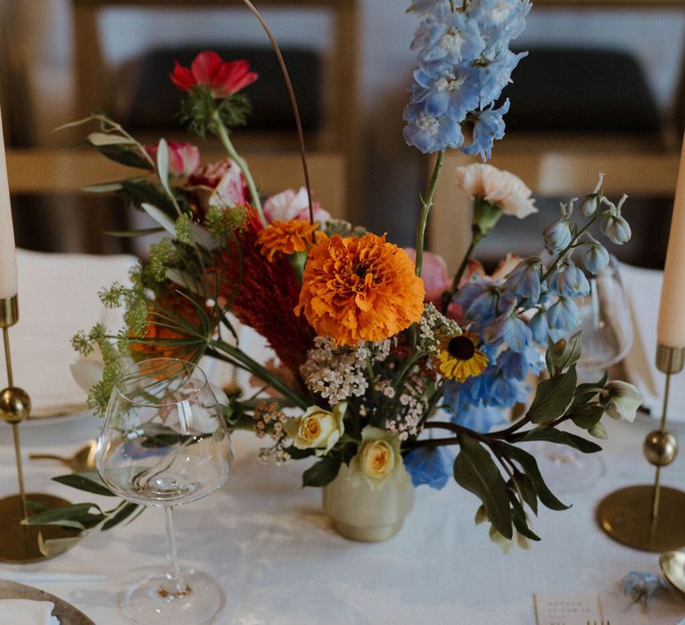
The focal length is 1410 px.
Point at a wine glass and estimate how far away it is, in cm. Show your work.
Location: (591, 369)
Edge pixels: (565, 492), (614, 258)
Size in pixels = √((614 − 565)² + (492 − 258)²) = 239 px
Physical size ≈ 19.5 cm
Depth = focal length × physical size / size in pixels = 1410 × 19.5 / 239 = 115.0 cm
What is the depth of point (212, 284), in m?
1.032
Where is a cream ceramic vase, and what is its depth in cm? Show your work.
Location: (367, 507)
Edge pixels: (324, 504), (410, 511)
Size in pixels = √((410 − 324)² + (511 − 504)²) = 86 px
Physical size ≈ 6.4 cm
Depth = focal length × physical size / size in pixels = 1410 × 6.4 / 86 = 104.9 cm
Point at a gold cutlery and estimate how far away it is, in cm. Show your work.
Location: (74, 460)
Edge pixels: (28, 457), (94, 456)
Size in pixels = √((94 − 28)² + (457 − 456)²) = 66 px
Physical size ≈ 5.3 cm
Depth = focal length × physical size / size in pixels = 1410 × 5.3 / 66 = 113.2 cm
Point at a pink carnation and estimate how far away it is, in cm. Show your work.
Location: (497, 188)
Edge pixels: (457, 168), (537, 209)
Size in pixels = √((537 − 457)² + (209 − 168)²) = 90 px
Physical size ≈ 6.5 cm
Depth = focal length × physical size / size in pixels = 1410 × 6.5 / 90 = 101.8 cm
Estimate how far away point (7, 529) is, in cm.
106.3
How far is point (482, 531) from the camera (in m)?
1.072
